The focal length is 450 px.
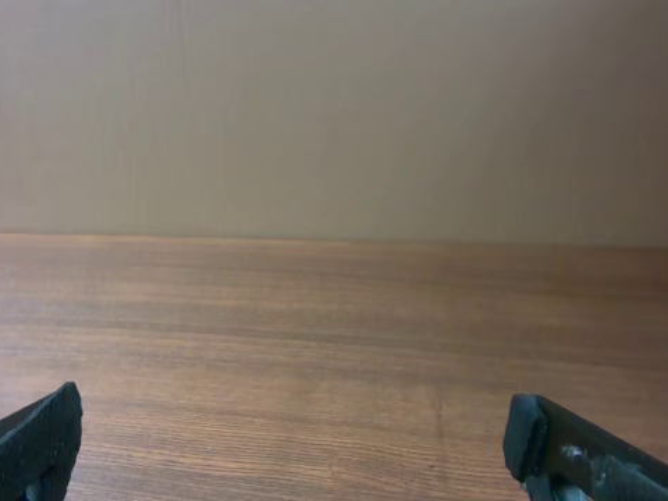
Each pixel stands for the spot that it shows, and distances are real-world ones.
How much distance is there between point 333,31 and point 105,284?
0.401 metres

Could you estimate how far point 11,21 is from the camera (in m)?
0.532

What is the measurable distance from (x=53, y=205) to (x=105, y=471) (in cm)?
48.2

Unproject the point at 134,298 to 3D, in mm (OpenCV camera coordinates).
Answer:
(-223, 54, 488)

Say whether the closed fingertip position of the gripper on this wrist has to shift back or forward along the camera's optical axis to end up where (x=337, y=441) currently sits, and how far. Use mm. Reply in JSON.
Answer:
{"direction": "forward", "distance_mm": 226}

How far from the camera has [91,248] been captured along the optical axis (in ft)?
1.980

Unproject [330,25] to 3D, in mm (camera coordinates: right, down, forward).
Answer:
(-5, -261, 522)

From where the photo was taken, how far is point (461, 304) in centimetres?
48.7

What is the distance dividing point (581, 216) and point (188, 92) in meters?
0.531

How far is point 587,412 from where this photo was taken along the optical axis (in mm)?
353

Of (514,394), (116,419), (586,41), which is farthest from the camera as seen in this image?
(586,41)

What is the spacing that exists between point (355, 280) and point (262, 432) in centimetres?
23.9

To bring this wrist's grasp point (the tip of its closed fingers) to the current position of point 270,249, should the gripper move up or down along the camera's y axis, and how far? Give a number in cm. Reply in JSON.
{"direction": "up", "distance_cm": 3.6}

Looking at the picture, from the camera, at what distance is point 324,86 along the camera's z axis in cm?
55.0

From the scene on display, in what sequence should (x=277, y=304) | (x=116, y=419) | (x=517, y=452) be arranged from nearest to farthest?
1. (x=517, y=452)
2. (x=116, y=419)
3. (x=277, y=304)

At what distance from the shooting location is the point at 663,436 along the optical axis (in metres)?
0.334

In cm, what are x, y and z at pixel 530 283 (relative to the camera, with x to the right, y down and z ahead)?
(22.3, 3.7, 53.0)

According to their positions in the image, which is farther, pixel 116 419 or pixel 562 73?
pixel 562 73

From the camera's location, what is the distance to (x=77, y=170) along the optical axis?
2.004 ft

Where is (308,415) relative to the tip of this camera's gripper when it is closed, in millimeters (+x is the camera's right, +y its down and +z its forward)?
(-13, 90, 247)

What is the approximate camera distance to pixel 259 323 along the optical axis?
1.478 ft

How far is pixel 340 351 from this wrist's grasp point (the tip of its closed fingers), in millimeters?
323

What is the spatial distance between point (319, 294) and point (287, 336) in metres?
0.083

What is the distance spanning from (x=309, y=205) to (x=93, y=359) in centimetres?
33.0

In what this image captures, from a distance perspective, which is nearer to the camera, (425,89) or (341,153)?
(425,89)

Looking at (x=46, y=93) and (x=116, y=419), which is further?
(x=46, y=93)

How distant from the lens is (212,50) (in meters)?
0.537
